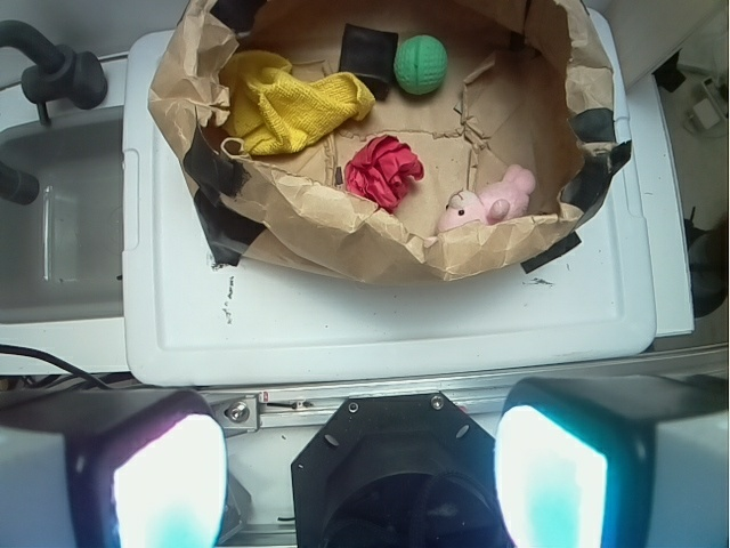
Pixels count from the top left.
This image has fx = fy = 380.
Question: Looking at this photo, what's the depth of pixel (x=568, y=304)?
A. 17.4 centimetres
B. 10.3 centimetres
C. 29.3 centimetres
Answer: C. 29.3 centimetres

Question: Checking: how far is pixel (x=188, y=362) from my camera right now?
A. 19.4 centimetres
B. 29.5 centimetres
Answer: B. 29.5 centimetres

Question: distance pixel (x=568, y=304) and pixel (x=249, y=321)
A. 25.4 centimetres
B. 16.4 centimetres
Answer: A. 25.4 centimetres

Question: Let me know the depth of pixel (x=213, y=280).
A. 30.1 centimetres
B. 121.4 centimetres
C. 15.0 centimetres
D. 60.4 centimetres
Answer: A. 30.1 centimetres

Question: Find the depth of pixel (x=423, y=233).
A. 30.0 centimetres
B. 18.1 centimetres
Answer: A. 30.0 centimetres

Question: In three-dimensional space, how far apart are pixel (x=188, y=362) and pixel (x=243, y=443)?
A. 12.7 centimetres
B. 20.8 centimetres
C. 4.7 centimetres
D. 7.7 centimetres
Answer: D. 7.7 centimetres

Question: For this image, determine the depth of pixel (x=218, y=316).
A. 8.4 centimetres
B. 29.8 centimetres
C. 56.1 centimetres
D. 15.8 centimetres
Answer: B. 29.8 centimetres

